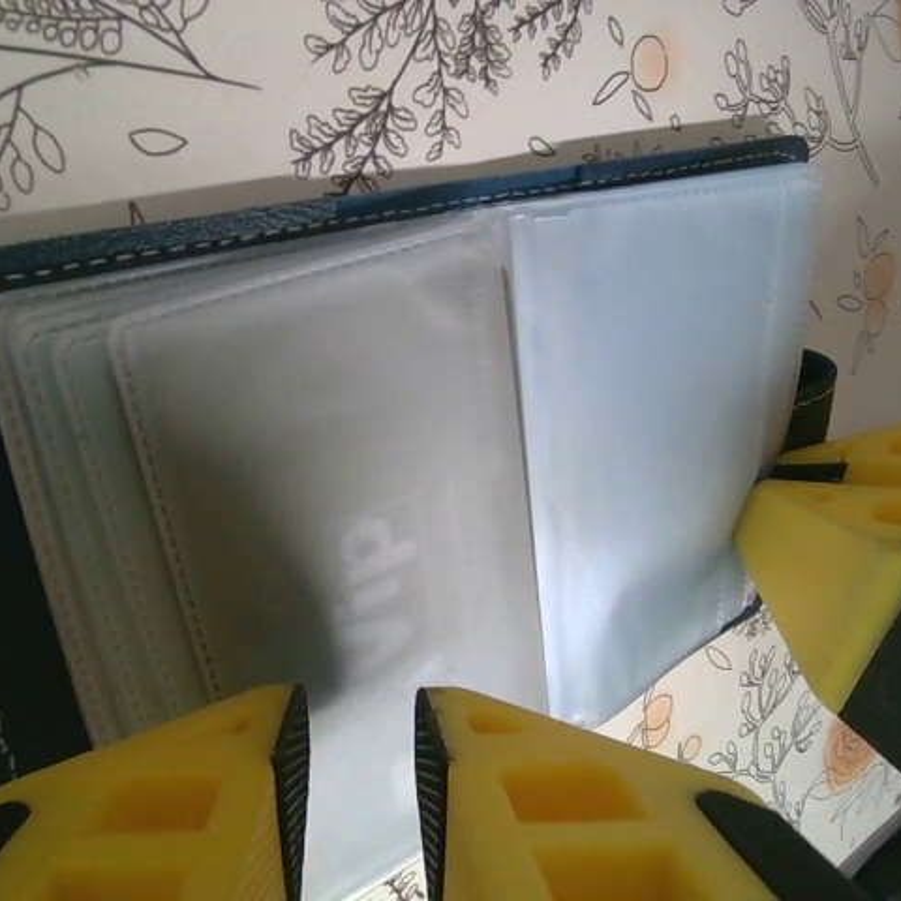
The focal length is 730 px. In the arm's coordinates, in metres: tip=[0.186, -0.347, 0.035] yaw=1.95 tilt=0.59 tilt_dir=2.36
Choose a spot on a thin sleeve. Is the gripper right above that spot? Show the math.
Thin sleeve: pixel (211, 376)
Where the gripper would land: (325, 686)
Offset right in the image ≈ -0.013 m
Offset up in the image ≈ 0.045 m
Image right, in the arm's axes = (cos(yaw), sin(yaw)) = (cos(1.95), sin(1.95)) = (-0.370, 0.929)
Image up, in the arm's axes = (-sin(yaw), cos(yaw)) = (-0.929, -0.370)
Move = offset right × image right + offset up × image up = -0.013 × (-0.370, 0.929) + 0.045 × (-0.929, -0.370) = (-0.037, -0.029) m
Target = tip + move = (0.186, -0.347) + (-0.037, -0.029) = (0.149, -0.376) m
Length of the move = √((-0.037)² + (-0.029)²) = 0.047 m
Lined up (within 0.02 m)? 0.047 ≥ 0.02, so no
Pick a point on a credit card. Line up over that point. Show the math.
Credit card: pixel (389, 564)
Where the gripper would land: (325, 686)
Offset right in the image ≈ 0.010 m
Offset up in the image ≈ 0.017 m
Image right, in the arm's axes = (cos(yaw), sin(yaw)) = (cos(1.95), sin(1.95)) = (-0.370, 0.929)
Image up, in the arm's axes = (-sin(yaw), cos(yaw)) = (-0.929, -0.370)
Move = offset right × image right + offset up × image up = 0.010 × (-0.370, 0.929) + 0.017 × (-0.929, -0.370) = (-0.019, 0.003) m
Target = tip + move = (0.186, -0.347) + (-0.019, 0.003) = (0.167, -0.344) m
Length of the move = √((-0.019)² + 0.003²) = 0.019 m
Lined up to begin with (within 0.02 m)? 0.019 < 0.02, so yes
